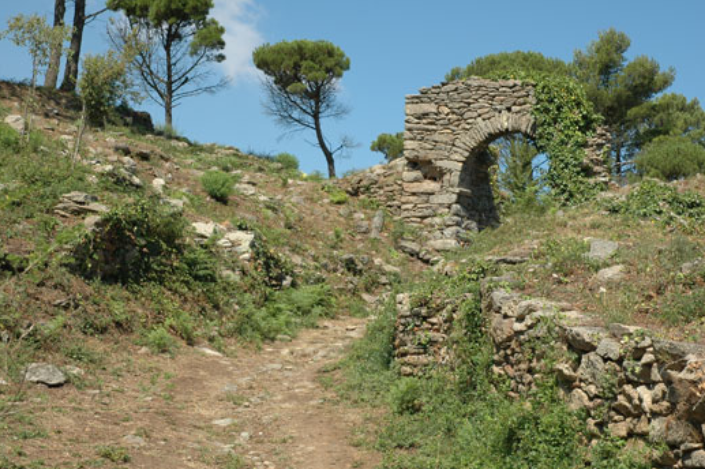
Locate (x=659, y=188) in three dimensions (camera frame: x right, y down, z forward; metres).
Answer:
(5.20, -0.77, 10.75)

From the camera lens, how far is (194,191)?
14.3m

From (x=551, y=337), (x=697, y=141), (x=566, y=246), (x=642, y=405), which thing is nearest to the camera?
(x=642, y=405)

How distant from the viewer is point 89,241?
928 centimetres

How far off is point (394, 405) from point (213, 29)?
23.2 m

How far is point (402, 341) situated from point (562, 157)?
7768mm

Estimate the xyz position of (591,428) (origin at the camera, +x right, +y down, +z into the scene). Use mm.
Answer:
(1719, 1400, 4575)

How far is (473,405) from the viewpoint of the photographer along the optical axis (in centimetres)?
611

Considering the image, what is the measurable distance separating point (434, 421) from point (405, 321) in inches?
77.4

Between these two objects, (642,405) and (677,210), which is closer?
(642,405)

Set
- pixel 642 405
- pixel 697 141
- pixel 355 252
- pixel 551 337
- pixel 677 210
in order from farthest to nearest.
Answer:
pixel 697 141 → pixel 355 252 → pixel 677 210 → pixel 551 337 → pixel 642 405

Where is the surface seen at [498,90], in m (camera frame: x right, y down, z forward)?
(3.49, -3.44, 15.32)

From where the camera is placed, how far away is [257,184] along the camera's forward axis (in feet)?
55.9

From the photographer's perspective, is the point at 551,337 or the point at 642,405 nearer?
the point at 642,405

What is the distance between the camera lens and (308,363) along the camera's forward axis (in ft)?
30.5

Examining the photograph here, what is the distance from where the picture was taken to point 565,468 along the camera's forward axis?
14.9 ft

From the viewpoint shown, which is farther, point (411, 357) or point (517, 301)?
point (411, 357)

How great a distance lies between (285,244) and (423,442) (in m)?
8.25

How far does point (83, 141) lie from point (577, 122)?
10976 mm

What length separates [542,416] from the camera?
5.04 metres

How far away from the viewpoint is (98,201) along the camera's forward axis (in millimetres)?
10527

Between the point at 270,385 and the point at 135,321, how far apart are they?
2.19 meters

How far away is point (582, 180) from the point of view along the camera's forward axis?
539 inches
